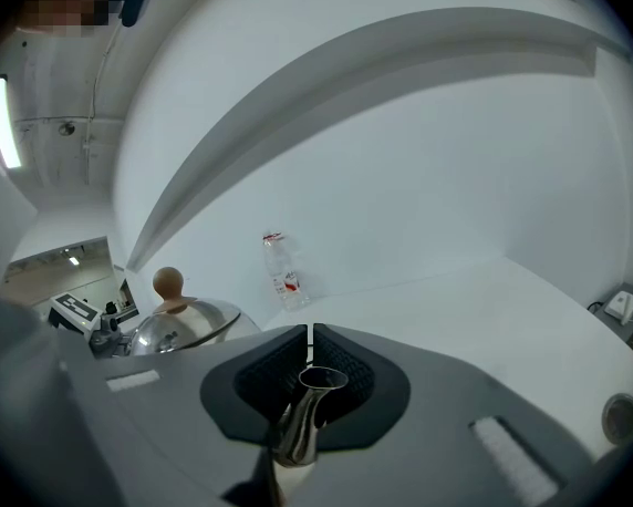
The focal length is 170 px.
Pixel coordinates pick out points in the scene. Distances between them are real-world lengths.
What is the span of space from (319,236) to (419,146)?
422mm

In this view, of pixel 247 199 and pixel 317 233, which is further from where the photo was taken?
pixel 247 199

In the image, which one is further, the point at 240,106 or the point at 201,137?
the point at 201,137

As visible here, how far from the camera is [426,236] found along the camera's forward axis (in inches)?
17.41

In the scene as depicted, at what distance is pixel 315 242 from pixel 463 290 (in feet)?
1.531

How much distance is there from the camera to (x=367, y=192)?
47.3 cm

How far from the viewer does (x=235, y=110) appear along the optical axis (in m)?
0.395

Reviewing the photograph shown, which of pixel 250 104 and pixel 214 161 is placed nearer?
pixel 250 104

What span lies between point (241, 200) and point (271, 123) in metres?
0.338

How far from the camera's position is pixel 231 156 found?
2.046 ft

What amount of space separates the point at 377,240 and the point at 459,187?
0.292 meters

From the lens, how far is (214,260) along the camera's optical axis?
33.33 inches

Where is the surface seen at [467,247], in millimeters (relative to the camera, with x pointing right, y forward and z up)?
(451, 401, 13)

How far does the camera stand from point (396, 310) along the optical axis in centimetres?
40.2

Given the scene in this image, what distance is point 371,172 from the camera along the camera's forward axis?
453 millimetres

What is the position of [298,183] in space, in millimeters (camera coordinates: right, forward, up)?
(-63, 548, 244)

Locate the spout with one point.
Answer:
(298, 411)

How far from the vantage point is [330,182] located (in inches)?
19.95
